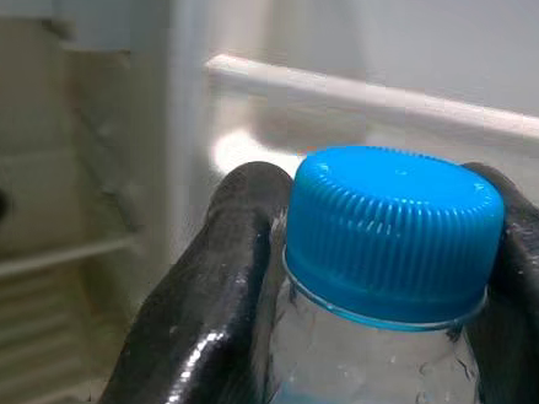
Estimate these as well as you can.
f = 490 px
Give your best guess for how wide the blue cap at [393, 233] is. Roughly is fine. 1 inch
How far from the camera would you say the blue cap at [393, 233] is? Roughly is fine. 2 inches
